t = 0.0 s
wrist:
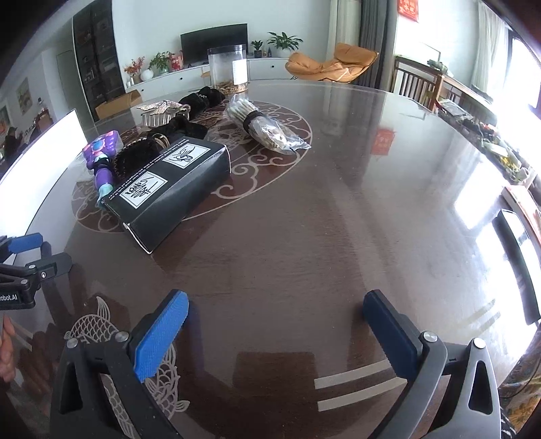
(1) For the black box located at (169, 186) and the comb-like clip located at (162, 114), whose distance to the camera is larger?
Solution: the comb-like clip
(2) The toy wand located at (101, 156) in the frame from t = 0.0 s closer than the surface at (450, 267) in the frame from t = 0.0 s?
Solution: nope
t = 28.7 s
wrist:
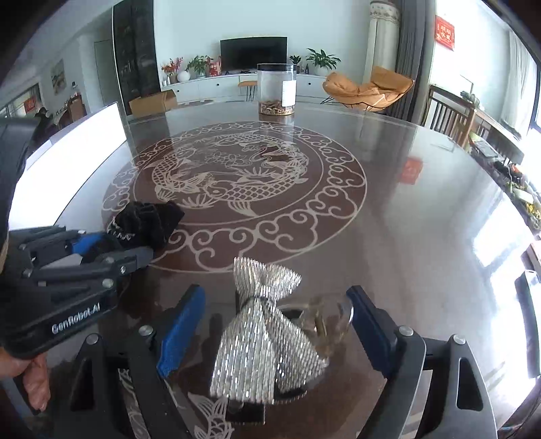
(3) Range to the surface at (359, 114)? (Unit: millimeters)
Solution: approx. 464 mm
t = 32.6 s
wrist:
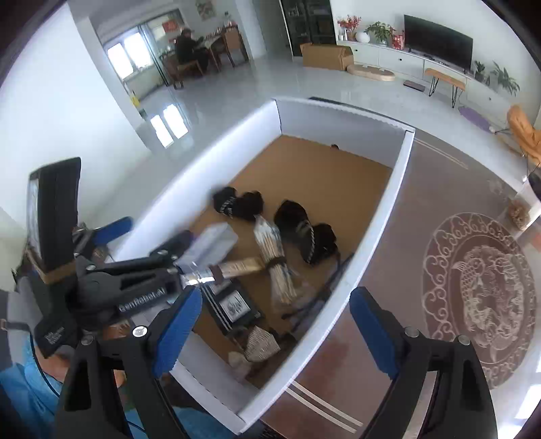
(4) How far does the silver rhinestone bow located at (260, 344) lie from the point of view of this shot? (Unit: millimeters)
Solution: approx. 224 mm
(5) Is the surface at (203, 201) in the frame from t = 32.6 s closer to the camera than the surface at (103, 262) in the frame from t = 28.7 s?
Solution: nope
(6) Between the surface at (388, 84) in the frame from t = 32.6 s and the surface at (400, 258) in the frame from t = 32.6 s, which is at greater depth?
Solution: the surface at (388, 84) in the frame from t = 32.6 s
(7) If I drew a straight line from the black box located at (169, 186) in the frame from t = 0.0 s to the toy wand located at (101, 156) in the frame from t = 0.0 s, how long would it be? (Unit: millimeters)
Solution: approx. 144 mm
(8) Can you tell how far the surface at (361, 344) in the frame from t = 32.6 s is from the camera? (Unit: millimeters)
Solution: approx. 227 mm
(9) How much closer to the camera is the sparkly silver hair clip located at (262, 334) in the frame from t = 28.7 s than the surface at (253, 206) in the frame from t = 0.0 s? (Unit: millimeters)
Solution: 80 mm
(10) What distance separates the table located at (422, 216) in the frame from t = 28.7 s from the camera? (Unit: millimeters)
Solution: approx. 200 mm
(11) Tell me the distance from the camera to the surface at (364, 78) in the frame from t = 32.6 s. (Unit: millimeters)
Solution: approx. 1810 mm
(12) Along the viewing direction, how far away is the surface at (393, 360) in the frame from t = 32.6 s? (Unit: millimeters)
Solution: approx. 57 mm
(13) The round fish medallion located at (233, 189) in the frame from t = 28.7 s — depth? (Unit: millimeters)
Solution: approx. 222 mm
